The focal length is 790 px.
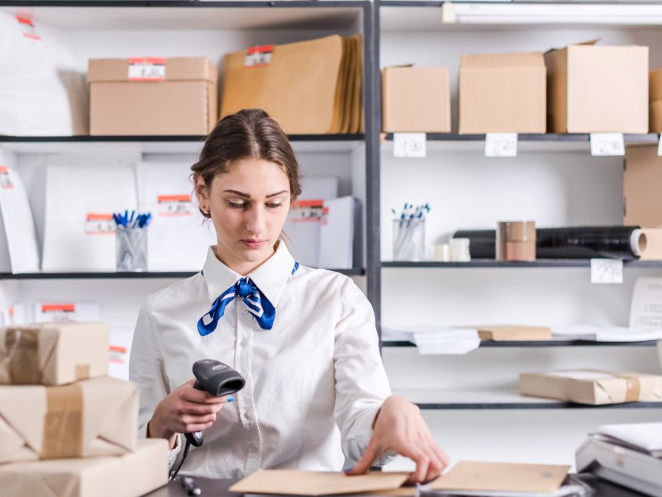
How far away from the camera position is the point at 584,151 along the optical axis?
2.88 metres

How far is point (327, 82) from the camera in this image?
8.17 feet

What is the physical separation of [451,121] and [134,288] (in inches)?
50.2

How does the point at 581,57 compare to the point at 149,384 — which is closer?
the point at 149,384

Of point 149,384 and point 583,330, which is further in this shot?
point 583,330

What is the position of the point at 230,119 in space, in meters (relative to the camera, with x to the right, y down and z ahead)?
(-0.21, -0.27, 1.62)

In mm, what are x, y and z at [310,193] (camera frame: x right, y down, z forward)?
(-70, -188, 2722)

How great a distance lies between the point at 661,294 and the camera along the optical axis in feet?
9.27

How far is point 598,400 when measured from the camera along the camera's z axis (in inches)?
98.1

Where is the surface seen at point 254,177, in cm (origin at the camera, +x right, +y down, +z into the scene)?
(-15, -14, 153)

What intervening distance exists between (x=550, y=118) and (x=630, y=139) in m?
0.26

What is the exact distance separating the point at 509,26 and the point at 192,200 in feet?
4.11

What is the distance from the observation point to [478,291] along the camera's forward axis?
2.87 meters

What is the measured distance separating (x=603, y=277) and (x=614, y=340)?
0.20 m

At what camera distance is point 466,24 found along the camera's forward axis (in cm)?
277

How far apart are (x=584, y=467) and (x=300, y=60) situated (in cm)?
167

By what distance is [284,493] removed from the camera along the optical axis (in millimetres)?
1037

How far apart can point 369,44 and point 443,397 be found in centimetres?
117

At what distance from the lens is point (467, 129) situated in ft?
8.31

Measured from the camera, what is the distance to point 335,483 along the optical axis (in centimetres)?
109

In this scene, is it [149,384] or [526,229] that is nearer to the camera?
[149,384]
